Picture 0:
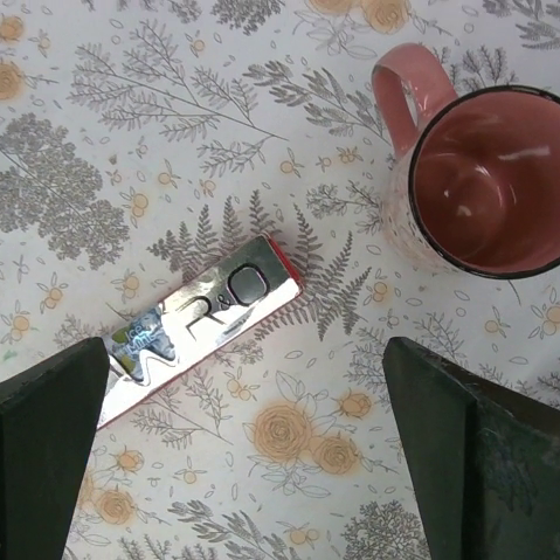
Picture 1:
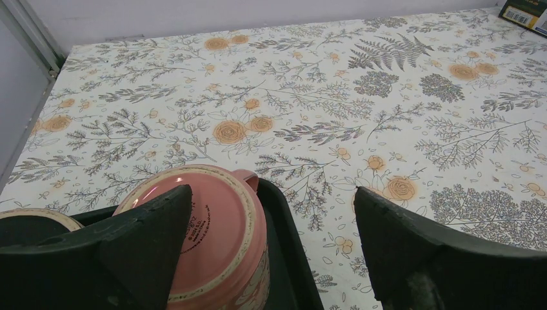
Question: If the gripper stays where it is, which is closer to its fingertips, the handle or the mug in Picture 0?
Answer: The handle

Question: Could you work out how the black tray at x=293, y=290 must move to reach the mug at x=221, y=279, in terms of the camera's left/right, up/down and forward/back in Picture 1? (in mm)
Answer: 40 millimeters left, then 53 millimeters up, then 99 millimeters back

